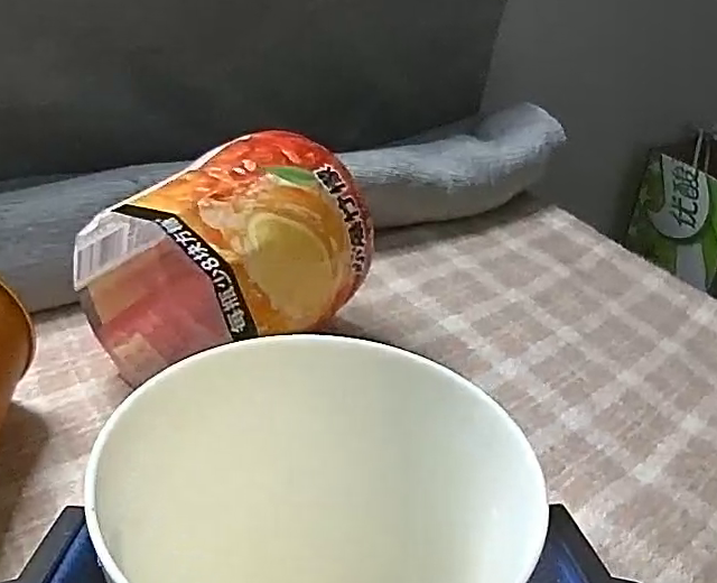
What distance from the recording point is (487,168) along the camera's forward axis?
0.420 metres

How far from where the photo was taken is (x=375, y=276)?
1.176 ft

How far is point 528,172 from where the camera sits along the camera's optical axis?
444 millimetres

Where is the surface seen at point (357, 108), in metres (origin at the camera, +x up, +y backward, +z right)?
(0.117, -0.431, 0.000)

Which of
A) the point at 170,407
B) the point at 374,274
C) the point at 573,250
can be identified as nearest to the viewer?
the point at 170,407

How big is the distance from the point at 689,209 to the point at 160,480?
67.9cm

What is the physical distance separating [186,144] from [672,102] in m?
0.560

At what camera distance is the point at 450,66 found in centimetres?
46.4

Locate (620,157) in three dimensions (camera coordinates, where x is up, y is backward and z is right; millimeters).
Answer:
(140, -670, 270)

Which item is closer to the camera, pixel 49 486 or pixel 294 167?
pixel 49 486

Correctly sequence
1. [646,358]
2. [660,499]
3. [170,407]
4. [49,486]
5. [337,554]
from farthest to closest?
[646,358], [660,499], [49,486], [337,554], [170,407]

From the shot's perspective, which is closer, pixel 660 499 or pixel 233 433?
pixel 233 433

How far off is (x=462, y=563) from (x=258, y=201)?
0.494 feet

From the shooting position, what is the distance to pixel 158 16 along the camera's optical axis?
1.052 ft

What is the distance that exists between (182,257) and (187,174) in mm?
47

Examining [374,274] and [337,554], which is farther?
[374,274]

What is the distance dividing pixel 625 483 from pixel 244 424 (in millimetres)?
174

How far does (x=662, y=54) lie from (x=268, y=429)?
65.5 centimetres

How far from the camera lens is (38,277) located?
0.284 meters

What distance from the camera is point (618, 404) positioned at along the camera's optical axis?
0.951 ft

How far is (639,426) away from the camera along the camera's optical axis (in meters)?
0.278

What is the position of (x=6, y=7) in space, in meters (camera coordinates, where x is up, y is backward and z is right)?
(0.134, -0.269, -0.159)

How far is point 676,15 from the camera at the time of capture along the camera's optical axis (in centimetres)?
61.5
